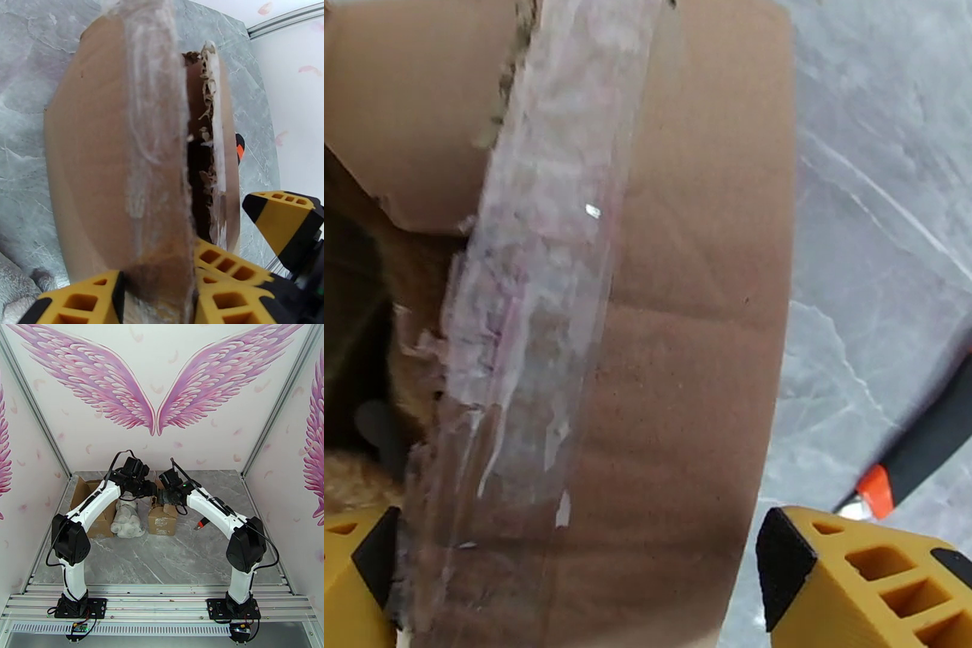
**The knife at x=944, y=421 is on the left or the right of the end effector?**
Right

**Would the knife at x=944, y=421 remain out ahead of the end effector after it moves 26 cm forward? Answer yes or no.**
No

